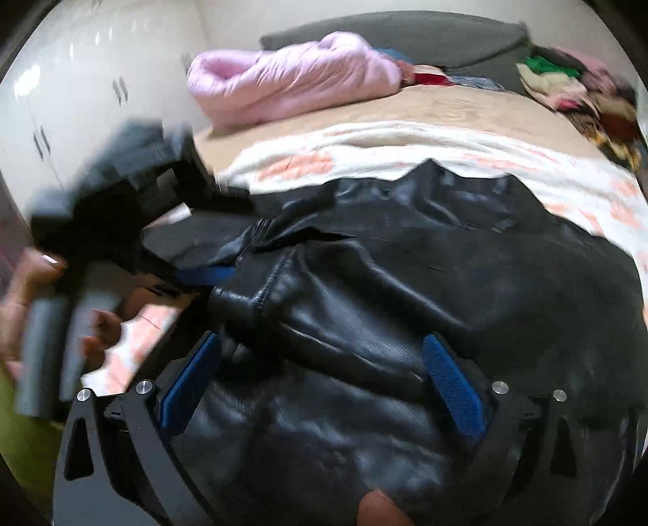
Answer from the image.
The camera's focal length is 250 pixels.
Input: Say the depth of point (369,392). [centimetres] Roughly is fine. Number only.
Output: 14
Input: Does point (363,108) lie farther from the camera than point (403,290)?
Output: yes
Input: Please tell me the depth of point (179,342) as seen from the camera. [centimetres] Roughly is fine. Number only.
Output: 19
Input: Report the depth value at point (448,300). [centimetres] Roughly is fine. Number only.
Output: 15
